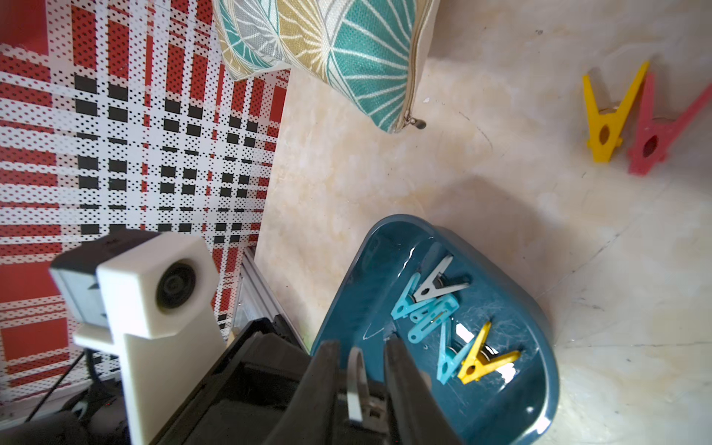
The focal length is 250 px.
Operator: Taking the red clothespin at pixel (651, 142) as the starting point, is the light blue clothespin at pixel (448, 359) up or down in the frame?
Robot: down
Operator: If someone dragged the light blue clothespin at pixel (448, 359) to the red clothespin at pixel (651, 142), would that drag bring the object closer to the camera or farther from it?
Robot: closer
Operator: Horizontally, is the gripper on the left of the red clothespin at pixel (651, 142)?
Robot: yes
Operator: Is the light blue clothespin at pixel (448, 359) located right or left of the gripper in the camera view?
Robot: right
